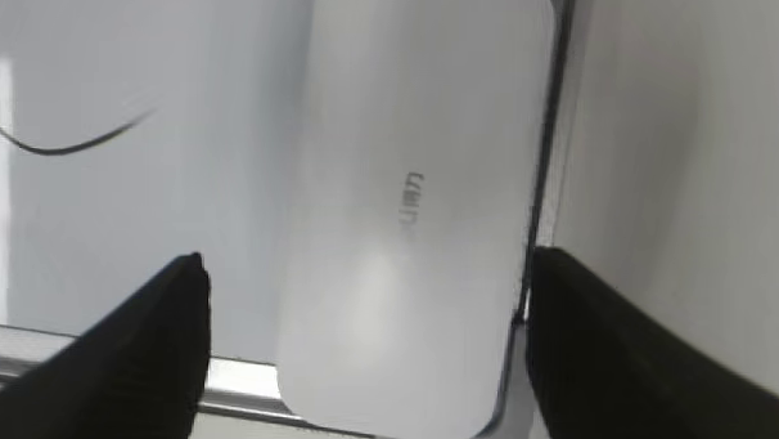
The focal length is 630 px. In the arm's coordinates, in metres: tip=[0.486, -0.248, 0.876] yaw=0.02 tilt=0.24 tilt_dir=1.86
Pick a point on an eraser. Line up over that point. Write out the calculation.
Eraser: at (406, 187)
Spot straight below the gripper: (372, 232)
Error right in the picture: about 0.009 m
Error up in the picture: about 0.012 m
Picture right, in the arm's axes = (cos(yaw), sin(yaw)) = (cos(0.02), sin(0.02)) = (1.000, 0.020)
Picture up, in the arm's axes = (-sin(yaw), cos(yaw)) = (-0.020, 1.000)
Move = error right * picture right + error up * picture up = 0.009 * (1.000, 0.020) + 0.012 * (-0.020, 1.000) = (0.009, 0.012) m
Target = tip + move = (0.486, -0.248) + (0.009, 0.012) = (0.495, -0.236) m
Distance to move = sqrt(0.009^2 + 0.012^2) = 0.015 m
Lined up to begin with (within 0.02 m)? 0.015 < 0.02, so yes
